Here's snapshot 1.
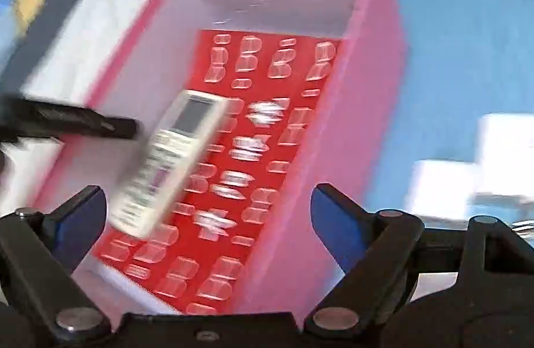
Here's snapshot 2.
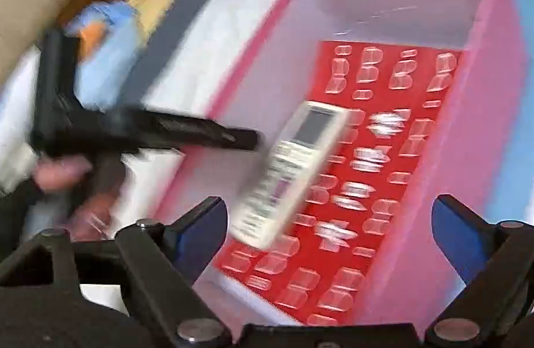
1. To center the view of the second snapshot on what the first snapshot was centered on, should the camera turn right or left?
Right.
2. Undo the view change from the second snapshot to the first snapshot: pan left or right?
Left.
